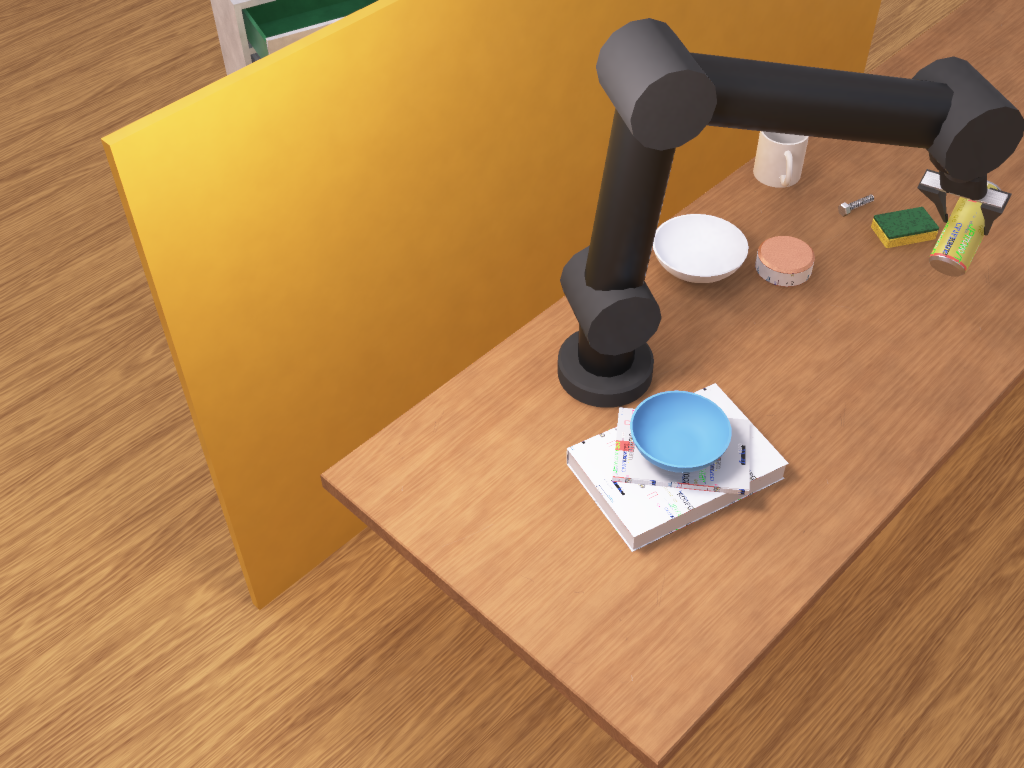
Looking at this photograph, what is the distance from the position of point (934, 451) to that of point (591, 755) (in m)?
0.801

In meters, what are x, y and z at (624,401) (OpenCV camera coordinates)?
(0.153, 0.024, 1.587)

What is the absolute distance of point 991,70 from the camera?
2.142 m

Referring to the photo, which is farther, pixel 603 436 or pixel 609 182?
pixel 603 436

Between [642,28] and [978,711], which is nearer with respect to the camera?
[642,28]

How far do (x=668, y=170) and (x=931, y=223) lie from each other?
65.2 cm

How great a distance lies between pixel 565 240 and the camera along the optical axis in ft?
7.427

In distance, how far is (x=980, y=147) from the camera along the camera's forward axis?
1.358m

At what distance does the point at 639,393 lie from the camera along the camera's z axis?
62.76 inches

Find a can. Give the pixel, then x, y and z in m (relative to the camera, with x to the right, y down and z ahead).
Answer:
[784, 261], at (0.408, -0.183, 1.741)

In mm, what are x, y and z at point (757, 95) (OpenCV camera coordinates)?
(272, -320, 1292)

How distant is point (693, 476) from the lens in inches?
57.48

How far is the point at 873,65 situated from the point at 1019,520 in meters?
1.608

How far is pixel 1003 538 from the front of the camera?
224.2 centimetres

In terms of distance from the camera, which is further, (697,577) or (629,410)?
(629,410)

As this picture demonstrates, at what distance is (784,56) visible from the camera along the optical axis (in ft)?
8.308

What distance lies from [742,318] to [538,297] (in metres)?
0.661

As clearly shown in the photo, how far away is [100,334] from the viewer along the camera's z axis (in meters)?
2.650
